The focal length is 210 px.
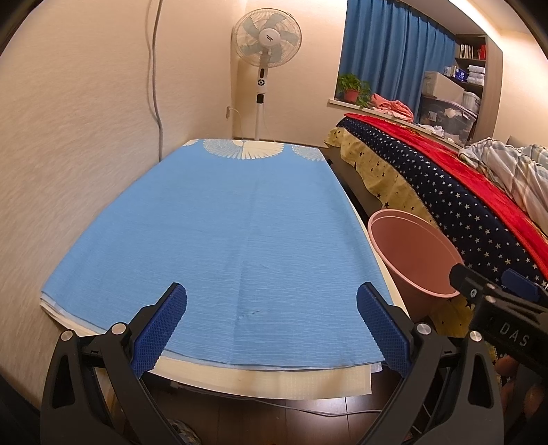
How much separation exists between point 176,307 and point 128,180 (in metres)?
0.401

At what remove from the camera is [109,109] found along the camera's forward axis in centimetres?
25.1

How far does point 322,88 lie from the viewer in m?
1.422

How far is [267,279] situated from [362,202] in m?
0.720

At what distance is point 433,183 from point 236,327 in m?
0.549

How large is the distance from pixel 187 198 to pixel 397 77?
2.623 m

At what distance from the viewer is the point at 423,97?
1.786 metres

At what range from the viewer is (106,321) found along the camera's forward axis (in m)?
0.161

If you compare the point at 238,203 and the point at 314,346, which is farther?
the point at 238,203

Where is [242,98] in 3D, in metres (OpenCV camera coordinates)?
(-0.244, -0.963, 1.449)

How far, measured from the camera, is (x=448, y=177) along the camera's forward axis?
0.395 metres

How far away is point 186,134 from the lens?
661mm

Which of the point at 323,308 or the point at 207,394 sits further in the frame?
the point at 323,308

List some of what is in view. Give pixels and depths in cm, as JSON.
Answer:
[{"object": "blue cloth-covered table", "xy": [238, 223], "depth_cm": 33.2}]

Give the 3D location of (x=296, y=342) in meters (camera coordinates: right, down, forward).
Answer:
(0.022, 0.118, 0.187)

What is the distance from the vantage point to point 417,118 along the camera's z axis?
1985mm

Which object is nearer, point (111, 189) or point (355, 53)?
point (111, 189)

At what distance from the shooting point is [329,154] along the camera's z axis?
1319 mm
